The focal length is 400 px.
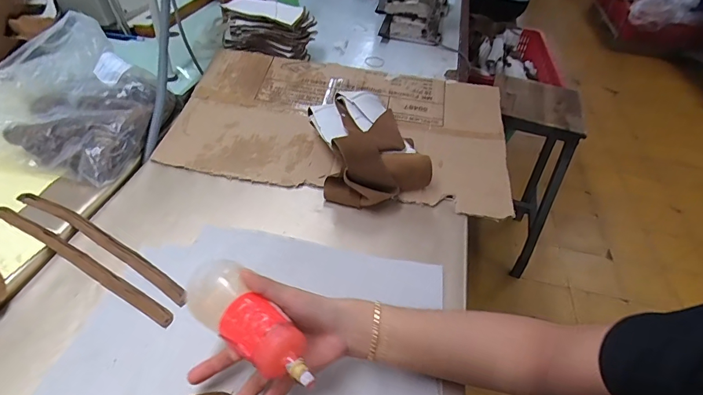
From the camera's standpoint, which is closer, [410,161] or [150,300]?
[150,300]

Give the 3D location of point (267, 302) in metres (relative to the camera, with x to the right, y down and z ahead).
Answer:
(-0.078, 0.097, 0.369)

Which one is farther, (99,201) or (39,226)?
(99,201)

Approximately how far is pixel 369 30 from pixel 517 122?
0.481 meters

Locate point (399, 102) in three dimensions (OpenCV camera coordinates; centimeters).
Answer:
(9.4, -18.4, 77.5)

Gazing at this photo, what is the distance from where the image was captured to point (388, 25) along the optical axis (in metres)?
1.016

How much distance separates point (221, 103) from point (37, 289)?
16.37 inches

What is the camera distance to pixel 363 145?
0.608 m

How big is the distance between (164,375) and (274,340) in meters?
0.162

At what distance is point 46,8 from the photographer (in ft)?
2.831

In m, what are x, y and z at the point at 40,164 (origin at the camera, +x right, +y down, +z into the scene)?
(-0.470, -0.049, 0.602)

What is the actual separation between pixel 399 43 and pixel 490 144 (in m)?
0.439

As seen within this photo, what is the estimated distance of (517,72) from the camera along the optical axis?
142.7 cm

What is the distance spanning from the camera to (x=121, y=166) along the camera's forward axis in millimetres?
615

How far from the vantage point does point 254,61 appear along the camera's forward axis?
0.819m

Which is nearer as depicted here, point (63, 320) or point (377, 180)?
point (63, 320)

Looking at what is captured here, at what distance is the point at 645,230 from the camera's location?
1692mm

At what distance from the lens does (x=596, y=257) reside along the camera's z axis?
60.83 inches

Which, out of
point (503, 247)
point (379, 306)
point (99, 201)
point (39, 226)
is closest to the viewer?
point (379, 306)

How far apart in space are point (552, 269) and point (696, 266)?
2.169 feet

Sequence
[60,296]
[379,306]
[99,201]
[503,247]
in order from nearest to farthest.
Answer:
1. [379,306]
2. [60,296]
3. [99,201]
4. [503,247]

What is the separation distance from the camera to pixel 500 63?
1.360 meters

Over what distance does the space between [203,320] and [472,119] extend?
0.579m
